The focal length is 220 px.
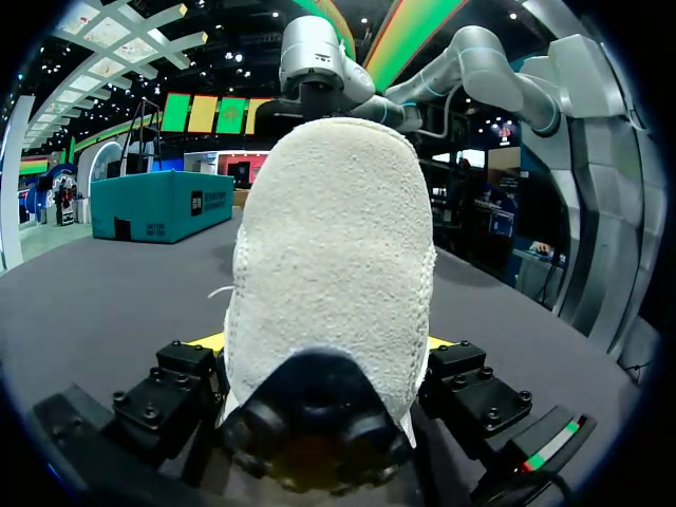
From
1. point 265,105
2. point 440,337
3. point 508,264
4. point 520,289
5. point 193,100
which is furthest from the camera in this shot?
point 193,100

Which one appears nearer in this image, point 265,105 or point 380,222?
point 380,222

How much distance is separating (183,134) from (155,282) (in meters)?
5.588

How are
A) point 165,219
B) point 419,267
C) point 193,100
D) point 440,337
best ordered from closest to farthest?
point 419,267
point 440,337
point 165,219
point 193,100

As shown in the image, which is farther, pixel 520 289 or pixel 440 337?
pixel 520 289

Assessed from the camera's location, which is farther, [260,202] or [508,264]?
[508,264]

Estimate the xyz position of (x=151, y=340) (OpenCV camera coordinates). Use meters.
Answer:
(-0.134, 0.066, 0.118)

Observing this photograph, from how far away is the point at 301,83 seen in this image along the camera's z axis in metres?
0.248

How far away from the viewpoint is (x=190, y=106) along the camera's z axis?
3.543 metres

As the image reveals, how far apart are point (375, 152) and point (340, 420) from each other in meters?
0.075

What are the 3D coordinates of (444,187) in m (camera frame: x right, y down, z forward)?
(1.468, -0.843, 2.535)

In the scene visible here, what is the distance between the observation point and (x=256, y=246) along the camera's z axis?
6.0 centimetres

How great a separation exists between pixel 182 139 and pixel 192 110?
0.743m

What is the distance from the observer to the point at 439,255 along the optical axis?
0.467 metres

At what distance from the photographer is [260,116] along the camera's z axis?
230 millimetres

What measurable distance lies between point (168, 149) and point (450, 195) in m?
5.680

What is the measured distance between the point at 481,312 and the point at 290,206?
257mm

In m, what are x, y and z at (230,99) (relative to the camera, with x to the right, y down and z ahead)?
(-2.311, -3.554, 3.921)

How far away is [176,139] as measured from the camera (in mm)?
3792

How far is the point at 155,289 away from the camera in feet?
0.622

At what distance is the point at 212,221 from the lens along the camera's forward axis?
54.1 centimetres

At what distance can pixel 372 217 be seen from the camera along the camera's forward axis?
0.201 feet

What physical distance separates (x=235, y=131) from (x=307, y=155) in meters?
5.484
